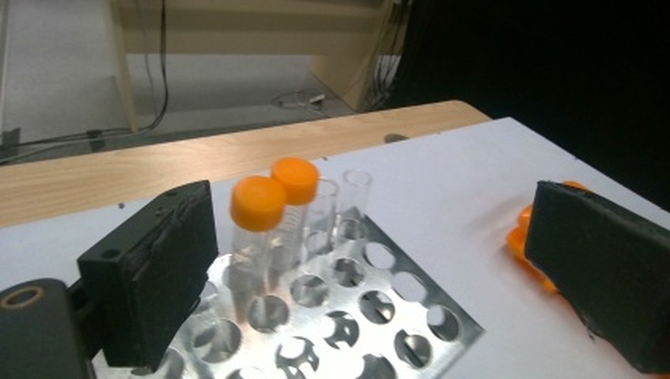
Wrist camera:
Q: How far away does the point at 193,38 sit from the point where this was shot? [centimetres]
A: Somewhere near 133.3 centimetres.
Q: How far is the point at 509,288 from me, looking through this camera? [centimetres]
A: It's 29.6 centimetres away.
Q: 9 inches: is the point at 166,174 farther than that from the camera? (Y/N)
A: Y.
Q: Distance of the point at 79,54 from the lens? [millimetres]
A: About 1876 millimetres.
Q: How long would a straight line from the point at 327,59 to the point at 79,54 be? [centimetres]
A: My estimate is 139.0 centimetres.
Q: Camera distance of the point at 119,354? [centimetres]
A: Somewhere near 6.5 centimetres.
